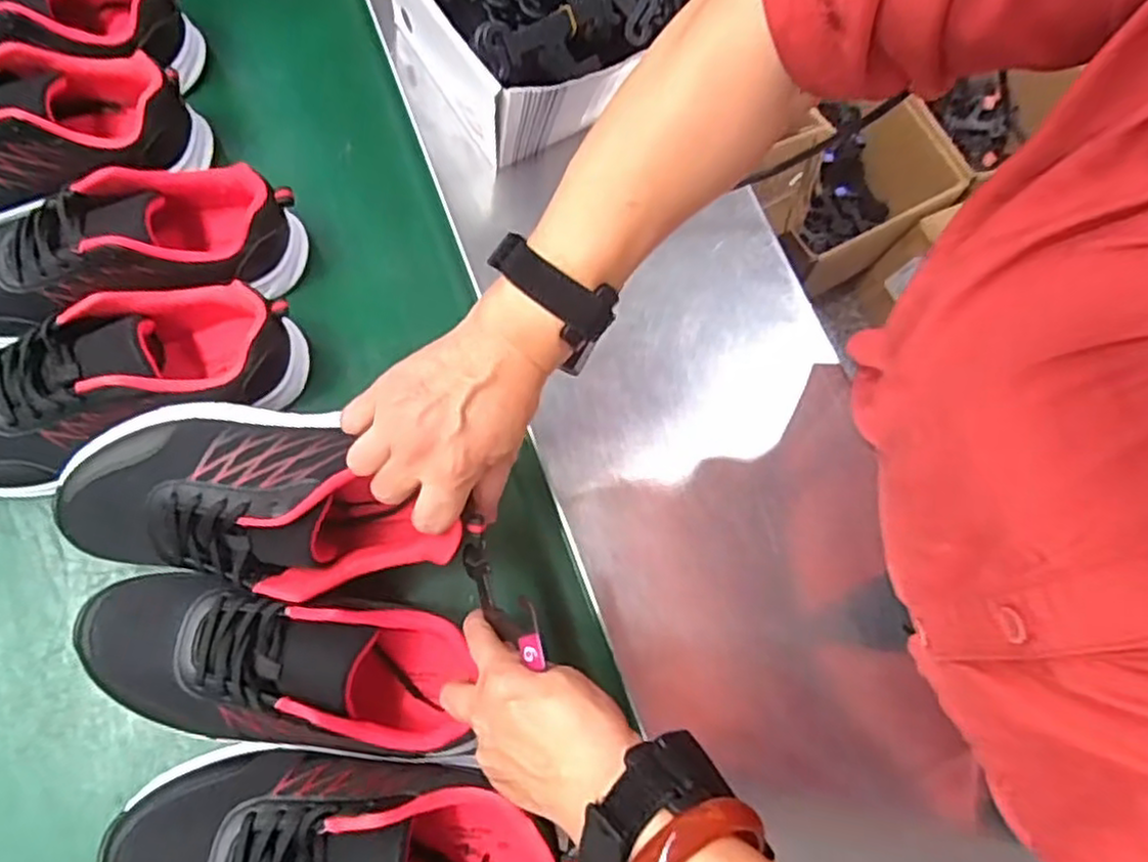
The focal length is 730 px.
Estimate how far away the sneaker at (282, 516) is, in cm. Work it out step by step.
Edge pixels: (56, 482), (462, 526)
Actual size parallel to the image plane: about 25.0 cm
Apparent size = sqrt((462 - 56)^2 + (526 - 482)^2) = 408 px
Distance from the camera = focal length * actual size / apparent size = 730 * 25.0 / 408 = 44.7 cm
